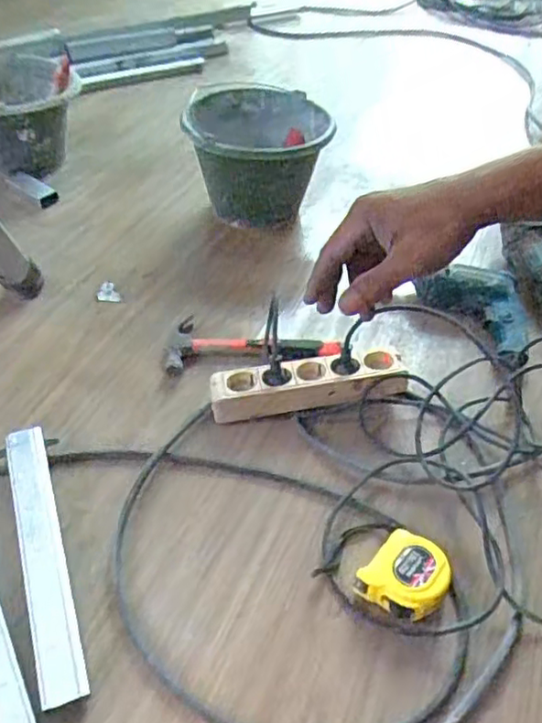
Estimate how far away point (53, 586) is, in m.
0.641
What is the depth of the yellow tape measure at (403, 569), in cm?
65.5
